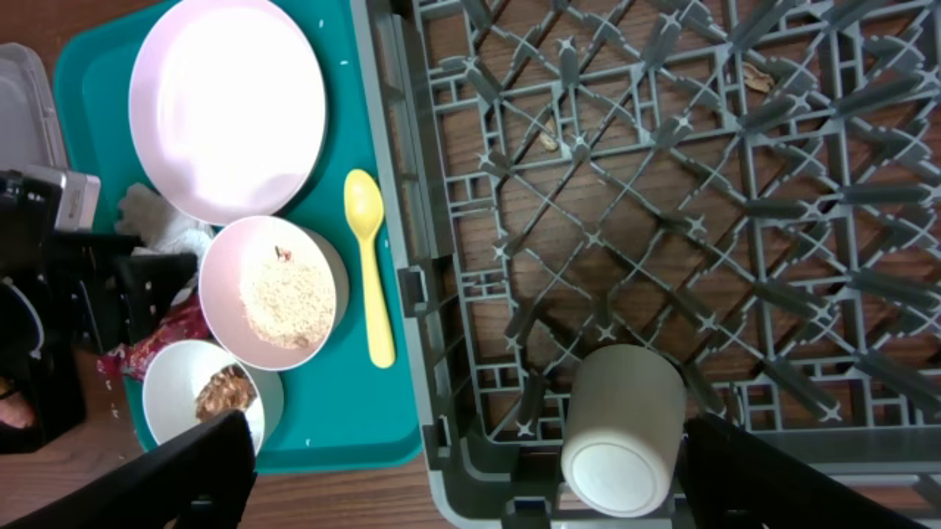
1. If the white cup located at (628, 394) were slid left in the camera's view with the gripper held still, would the two get closer?
Yes.
2. To put the grey rack located at (657, 159) at the image centre by sliding the object itself, should it move left or right?
Left.
